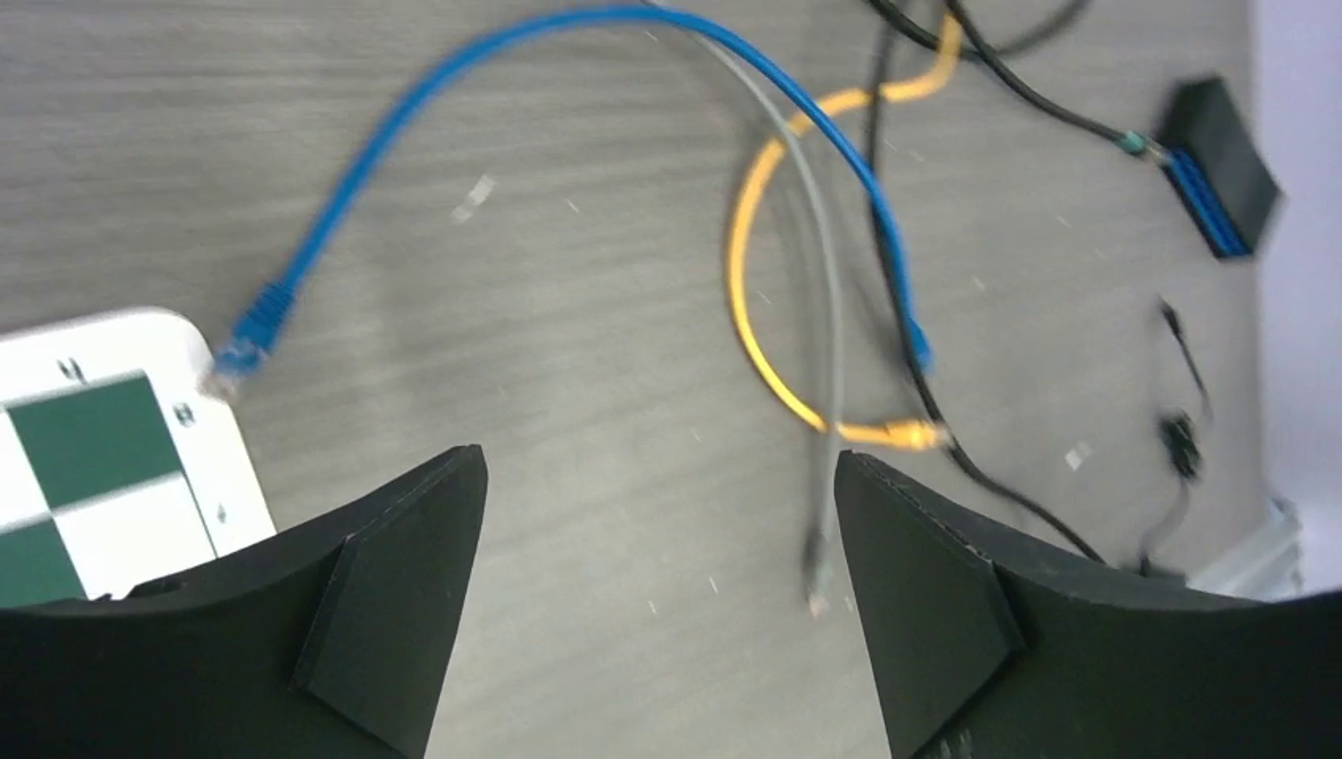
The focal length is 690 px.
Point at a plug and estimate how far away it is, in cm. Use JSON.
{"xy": [239, 359], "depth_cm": 24.0}
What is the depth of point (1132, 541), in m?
0.531
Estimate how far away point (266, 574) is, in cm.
7.9
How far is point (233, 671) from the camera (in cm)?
6.4
